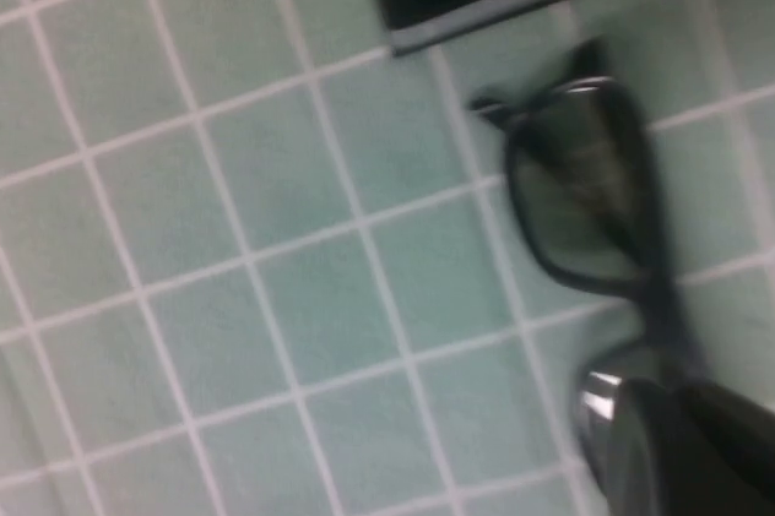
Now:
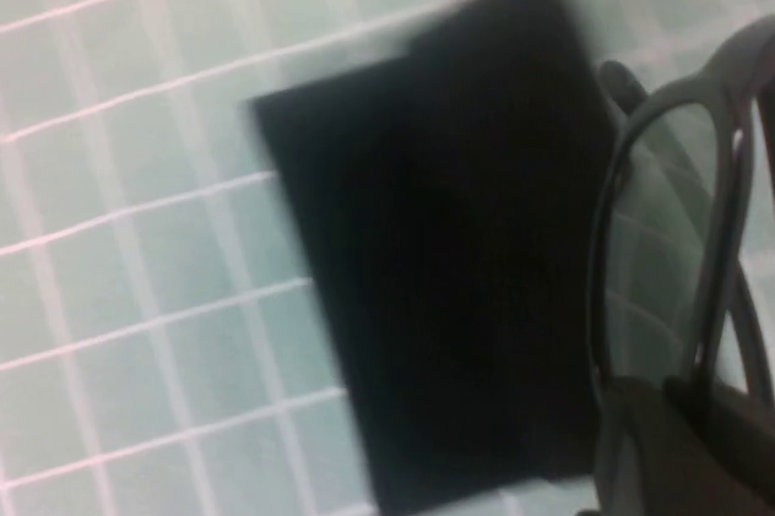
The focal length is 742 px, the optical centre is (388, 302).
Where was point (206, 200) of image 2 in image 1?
out of view
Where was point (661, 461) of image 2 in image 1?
on the gripper
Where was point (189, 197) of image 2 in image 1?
out of view
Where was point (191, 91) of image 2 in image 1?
out of view
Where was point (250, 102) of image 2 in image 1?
out of view
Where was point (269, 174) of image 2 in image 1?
out of view
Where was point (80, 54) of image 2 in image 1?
out of view
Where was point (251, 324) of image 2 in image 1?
out of view
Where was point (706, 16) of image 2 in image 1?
out of view
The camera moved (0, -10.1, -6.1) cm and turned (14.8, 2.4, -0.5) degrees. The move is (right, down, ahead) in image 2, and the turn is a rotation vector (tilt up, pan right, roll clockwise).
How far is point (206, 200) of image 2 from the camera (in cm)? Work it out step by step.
Match in image 1: out of view, so can't triangulate
Estimated depth ~ 32.9 cm
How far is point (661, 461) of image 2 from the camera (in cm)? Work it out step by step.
Match in image 1: it moves with the camera, so can't triangulate
Estimated depth ~ 8.6 cm
